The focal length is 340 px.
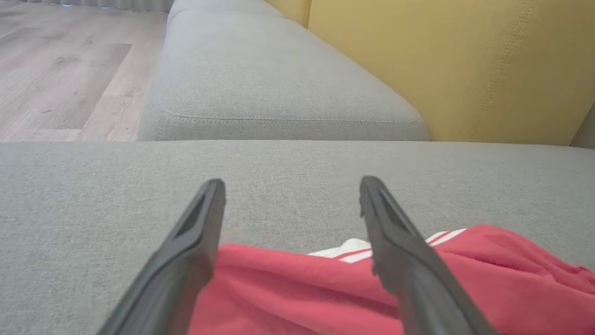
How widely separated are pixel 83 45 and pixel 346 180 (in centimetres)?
219.7

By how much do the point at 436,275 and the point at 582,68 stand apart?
78.3cm

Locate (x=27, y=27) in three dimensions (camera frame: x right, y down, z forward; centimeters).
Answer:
(-179.6, -93.2, 215.5)

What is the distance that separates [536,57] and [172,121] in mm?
643

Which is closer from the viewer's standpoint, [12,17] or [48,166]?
[48,166]

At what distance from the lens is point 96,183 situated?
30.5 cm

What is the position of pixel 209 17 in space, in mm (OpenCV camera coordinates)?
(-307, -525, 1174)

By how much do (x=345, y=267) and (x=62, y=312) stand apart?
0.166 meters

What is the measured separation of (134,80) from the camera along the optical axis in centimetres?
156.5

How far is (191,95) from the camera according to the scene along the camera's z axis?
23.24 inches

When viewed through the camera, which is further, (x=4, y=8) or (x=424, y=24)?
(x=4, y=8)

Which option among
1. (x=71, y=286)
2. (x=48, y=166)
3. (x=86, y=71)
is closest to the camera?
(x=71, y=286)

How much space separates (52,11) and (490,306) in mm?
3558

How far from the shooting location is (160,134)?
55.8 centimetres

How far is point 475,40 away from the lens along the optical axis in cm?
64.1

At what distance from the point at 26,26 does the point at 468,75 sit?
2.749m

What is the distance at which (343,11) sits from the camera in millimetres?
1185

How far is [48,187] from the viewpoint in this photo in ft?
0.967

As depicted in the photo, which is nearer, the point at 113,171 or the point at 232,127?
the point at 113,171

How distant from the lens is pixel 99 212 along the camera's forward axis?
0.887 feet

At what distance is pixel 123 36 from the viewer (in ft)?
7.389

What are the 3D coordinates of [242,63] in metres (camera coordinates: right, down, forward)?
(-0.118, -0.225, 0.731)

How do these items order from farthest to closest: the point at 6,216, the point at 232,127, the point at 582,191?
the point at 232,127
the point at 582,191
the point at 6,216
